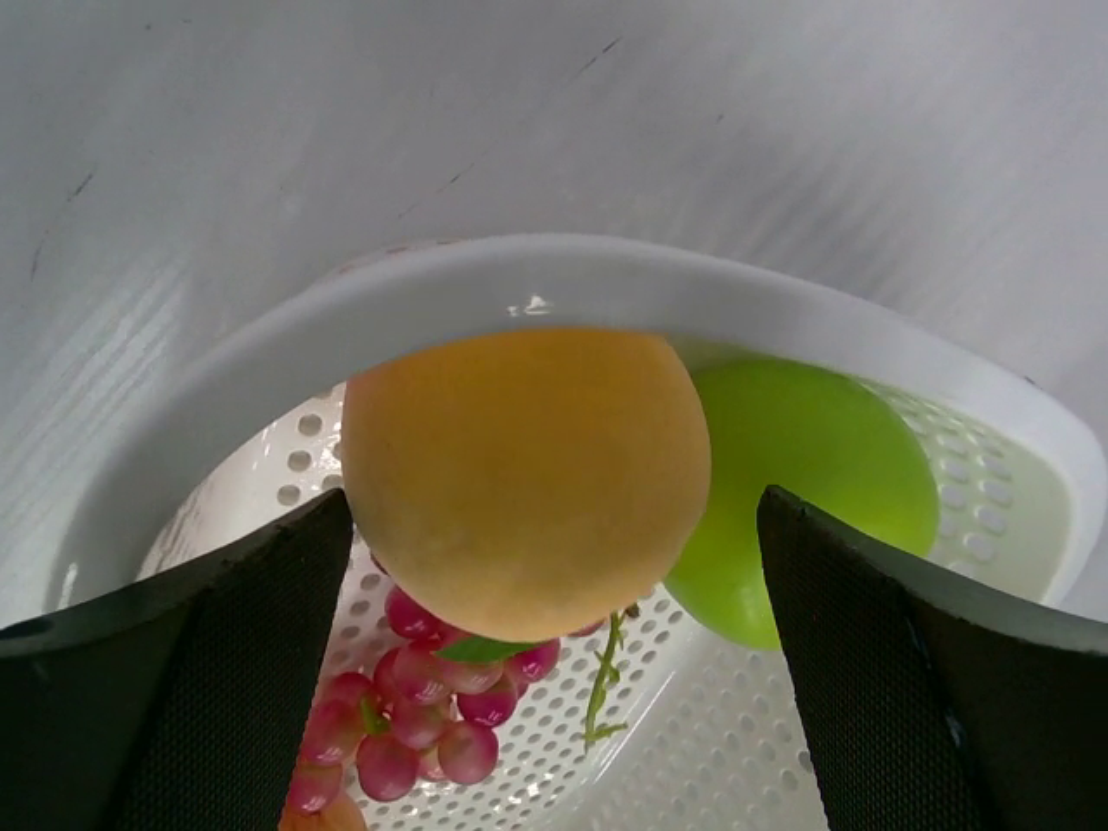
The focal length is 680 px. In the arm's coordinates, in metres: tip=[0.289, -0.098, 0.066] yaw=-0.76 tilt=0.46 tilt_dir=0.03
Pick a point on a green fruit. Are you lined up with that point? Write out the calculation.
Green fruit: pixel (802, 428)
Spot straight below the gripper: (551, 501)
Offset right in the image: about 0.072 m
Offset up in the image: about -0.002 m
Image right, in the arm's axes = (cos(yaw), sin(yaw)) = (cos(-0.76), sin(-0.76)) = (0.725, -0.689)
Image up, in the arm's axes = (-sin(yaw), cos(yaw)) = (0.689, 0.725)
Move = offset right * image right + offset up * image up = 0.072 * (0.725, -0.689) + (-0.002) * (0.689, 0.725) = (0.051, -0.051) m
Goal = tip + move = (0.289, -0.098) + (0.051, -0.051) = (0.340, -0.149) m
Length of the move = sqrt(0.051^2 + (-0.051)^2) = 0.072 m
Lined up (within 0.02 m)? 0.072 >= 0.02, so no
